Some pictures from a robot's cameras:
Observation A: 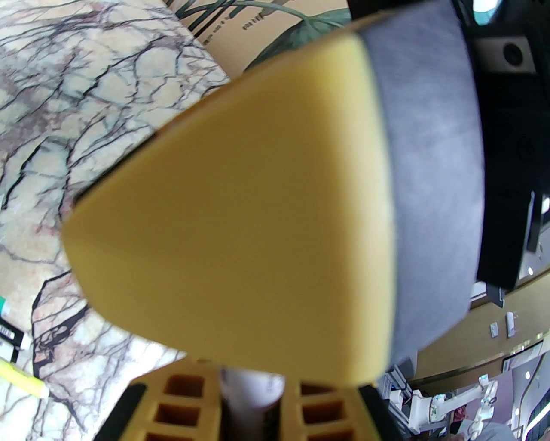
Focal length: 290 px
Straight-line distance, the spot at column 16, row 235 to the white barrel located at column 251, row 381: 23.9 cm.
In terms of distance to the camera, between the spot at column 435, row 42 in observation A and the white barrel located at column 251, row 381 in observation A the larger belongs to the white barrel located at column 251, row 381 in observation A.
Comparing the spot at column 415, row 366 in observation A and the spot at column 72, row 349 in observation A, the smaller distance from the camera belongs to the spot at column 72, row 349 in observation A.
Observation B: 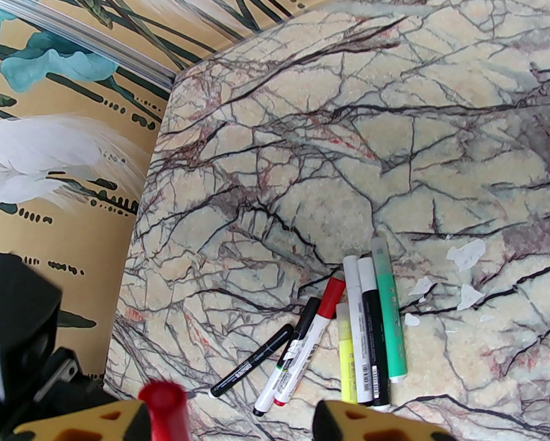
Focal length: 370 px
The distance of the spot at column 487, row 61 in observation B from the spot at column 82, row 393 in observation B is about 42.8 cm.
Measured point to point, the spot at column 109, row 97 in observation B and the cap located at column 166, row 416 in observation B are 75.8 cm apart.
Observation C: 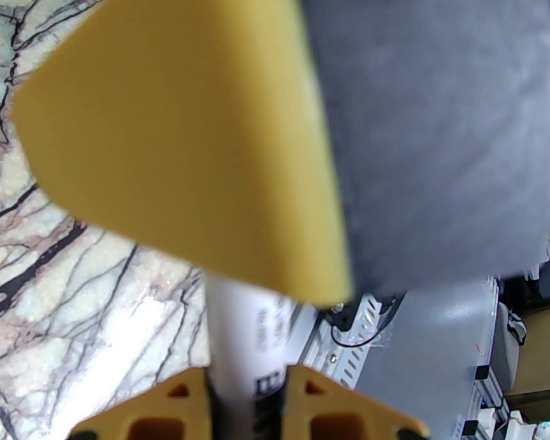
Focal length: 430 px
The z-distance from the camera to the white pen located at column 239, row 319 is 6.9 cm.
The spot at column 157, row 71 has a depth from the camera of 3.1 cm.
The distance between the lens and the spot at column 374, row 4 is 2.7 cm.
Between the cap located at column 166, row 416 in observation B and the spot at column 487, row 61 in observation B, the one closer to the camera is the cap located at column 166, row 416 in observation B.
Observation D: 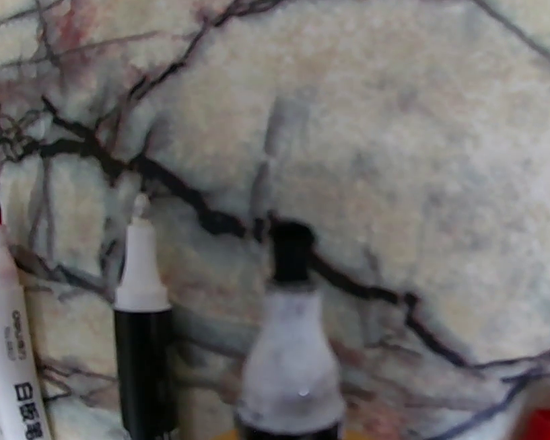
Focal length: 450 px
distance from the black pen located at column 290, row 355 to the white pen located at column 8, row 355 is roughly 9.7 cm
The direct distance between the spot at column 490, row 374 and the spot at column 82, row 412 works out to 11.3 cm.
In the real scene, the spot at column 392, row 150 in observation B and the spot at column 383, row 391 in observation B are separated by 23.0 cm, point to point.
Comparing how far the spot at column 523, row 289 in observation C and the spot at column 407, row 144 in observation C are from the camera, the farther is the spot at column 523, row 289 in observation C.
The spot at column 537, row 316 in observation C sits 283.7 cm from the camera.
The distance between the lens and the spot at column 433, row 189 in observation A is 2.6 cm.
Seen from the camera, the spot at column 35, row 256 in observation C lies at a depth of 21.3 cm.
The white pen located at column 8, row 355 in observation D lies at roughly 10.5 cm from the camera.
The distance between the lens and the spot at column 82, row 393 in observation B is 15.1 cm.
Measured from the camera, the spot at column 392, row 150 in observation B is 35.1 cm away.
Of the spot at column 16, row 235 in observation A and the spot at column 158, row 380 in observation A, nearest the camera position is the spot at column 158, row 380 in observation A.
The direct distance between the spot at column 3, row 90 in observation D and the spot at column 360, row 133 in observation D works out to 11.2 cm.
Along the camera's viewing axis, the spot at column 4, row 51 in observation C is 21.2 cm out.
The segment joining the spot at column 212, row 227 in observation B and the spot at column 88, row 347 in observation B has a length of 42.4 cm.
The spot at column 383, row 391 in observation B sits 27.5 cm from the camera.
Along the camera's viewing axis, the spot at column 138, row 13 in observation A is 41.0 cm out.
